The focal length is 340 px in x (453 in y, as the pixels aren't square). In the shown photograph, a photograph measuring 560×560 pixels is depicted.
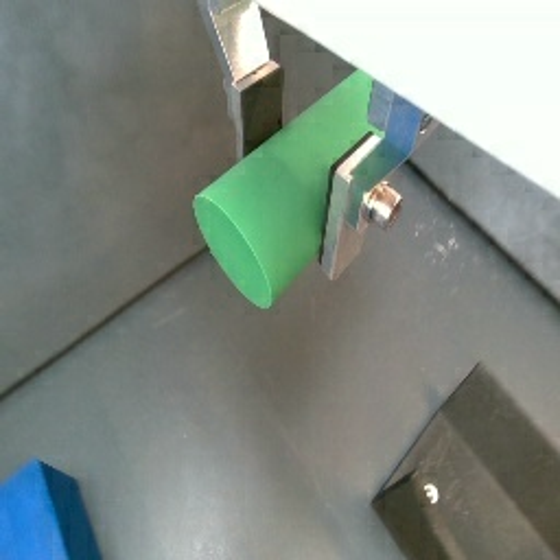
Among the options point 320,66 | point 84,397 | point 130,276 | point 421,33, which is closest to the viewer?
point 421,33

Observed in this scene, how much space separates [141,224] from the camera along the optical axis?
28.7cm

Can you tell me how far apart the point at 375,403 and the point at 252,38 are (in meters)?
0.21

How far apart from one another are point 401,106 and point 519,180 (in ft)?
0.99

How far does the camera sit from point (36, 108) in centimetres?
24.3

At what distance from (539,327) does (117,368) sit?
1.197 feet

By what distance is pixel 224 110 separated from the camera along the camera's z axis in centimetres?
31.0

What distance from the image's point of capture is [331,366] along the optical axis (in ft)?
0.92

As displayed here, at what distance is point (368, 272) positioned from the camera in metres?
0.32

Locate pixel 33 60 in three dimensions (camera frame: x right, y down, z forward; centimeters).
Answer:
(-16.9, -11.8, 23.9)

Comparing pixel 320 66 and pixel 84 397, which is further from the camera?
pixel 320 66

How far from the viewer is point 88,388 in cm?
26.4

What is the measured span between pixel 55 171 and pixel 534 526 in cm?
38.6

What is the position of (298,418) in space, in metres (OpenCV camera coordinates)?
(0.019, 0.078, 0.261)

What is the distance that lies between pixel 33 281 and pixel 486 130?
0.29m

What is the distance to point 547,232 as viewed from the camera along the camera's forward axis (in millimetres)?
311

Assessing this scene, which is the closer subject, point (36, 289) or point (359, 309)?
point (36, 289)

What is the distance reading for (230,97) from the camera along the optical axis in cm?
14.2

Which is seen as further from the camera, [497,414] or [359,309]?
[359,309]

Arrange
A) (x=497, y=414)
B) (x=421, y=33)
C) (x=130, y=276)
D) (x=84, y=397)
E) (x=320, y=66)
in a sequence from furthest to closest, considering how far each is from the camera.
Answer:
(x=320, y=66), (x=130, y=276), (x=84, y=397), (x=497, y=414), (x=421, y=33)

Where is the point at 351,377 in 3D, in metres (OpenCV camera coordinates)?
(0.063, 0.057, 0.277)

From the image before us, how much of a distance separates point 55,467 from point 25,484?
0.177 ft

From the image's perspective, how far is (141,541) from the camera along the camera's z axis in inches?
8.77
